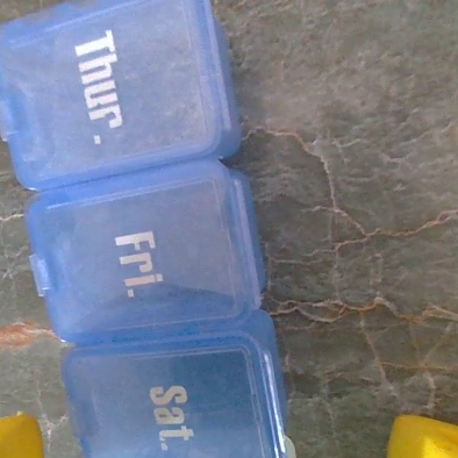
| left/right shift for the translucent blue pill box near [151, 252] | left 0.011 meters |
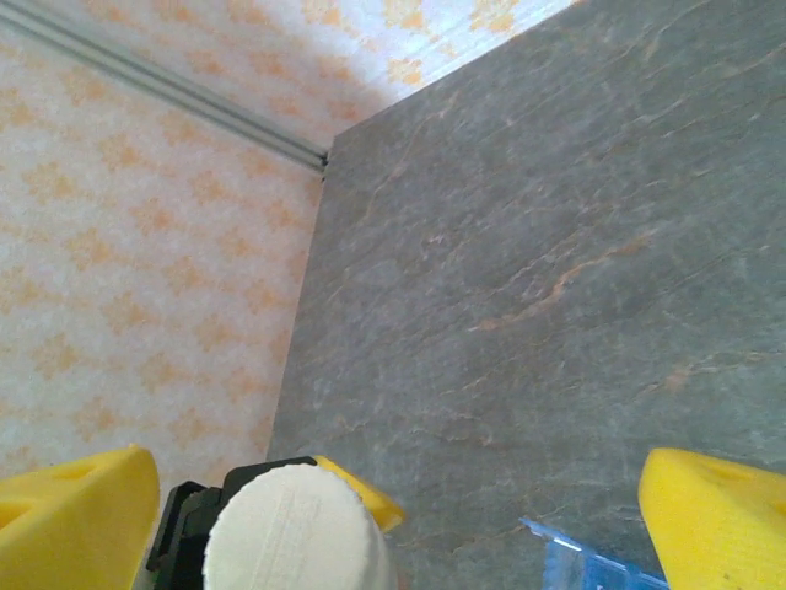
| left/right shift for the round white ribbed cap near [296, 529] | left 0.025 meters |
